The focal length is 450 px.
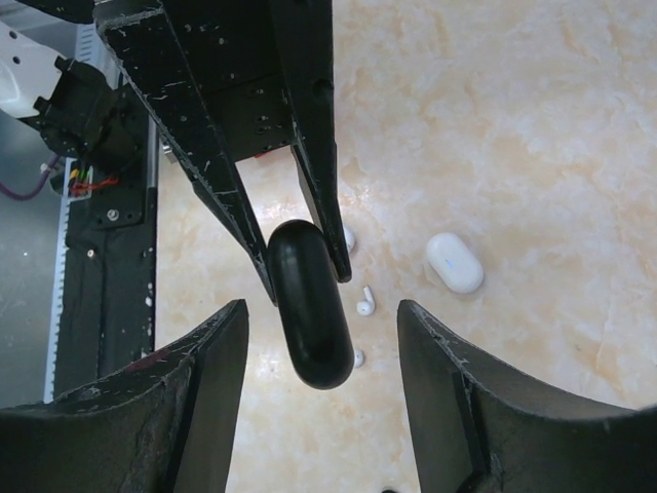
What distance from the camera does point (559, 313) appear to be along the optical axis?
0.431m

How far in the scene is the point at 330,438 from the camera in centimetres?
43.6

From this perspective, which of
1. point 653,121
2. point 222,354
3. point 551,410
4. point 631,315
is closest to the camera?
point 551,410

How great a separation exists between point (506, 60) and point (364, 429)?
1.466ft

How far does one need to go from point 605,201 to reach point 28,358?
0.664 metres

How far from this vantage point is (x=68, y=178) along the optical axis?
58.2cm

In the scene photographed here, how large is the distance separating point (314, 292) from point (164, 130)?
7.9 centimetres

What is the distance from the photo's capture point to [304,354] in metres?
0.162

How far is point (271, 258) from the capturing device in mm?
173

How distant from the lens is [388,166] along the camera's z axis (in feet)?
1.671

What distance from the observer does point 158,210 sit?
0.548 metres

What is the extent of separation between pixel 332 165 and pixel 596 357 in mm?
374

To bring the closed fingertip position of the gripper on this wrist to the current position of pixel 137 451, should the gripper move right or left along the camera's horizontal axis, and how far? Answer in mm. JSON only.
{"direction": "left", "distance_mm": 25}

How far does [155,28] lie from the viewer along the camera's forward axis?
13.4 cm

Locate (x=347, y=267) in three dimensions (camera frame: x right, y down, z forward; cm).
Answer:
(0.8, 0.9, 18.8)

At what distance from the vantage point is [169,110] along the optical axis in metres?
0.153

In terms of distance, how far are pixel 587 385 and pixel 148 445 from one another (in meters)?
0.447

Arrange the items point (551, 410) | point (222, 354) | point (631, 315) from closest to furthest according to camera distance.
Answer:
point (551, 410) → point (222, 354) → point (631, 315)

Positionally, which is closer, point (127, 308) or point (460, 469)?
point (460, 469)

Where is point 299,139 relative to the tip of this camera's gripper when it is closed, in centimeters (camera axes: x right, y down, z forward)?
(-1.0, -6.3, 2.4)

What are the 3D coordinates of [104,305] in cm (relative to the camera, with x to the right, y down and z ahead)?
(-26.2, 6.9, 51.8)

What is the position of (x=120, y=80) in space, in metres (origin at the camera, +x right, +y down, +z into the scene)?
(-0.288, -0.230, 0.617)

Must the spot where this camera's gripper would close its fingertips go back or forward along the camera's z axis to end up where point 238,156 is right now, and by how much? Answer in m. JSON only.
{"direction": "forward", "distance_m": 0.072}

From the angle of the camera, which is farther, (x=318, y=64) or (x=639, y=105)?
(x=639, y=105)

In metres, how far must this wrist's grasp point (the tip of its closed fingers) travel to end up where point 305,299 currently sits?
0.016

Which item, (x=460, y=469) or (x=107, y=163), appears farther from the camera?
(x=107, y=163)

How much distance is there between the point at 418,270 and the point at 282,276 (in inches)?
12.64
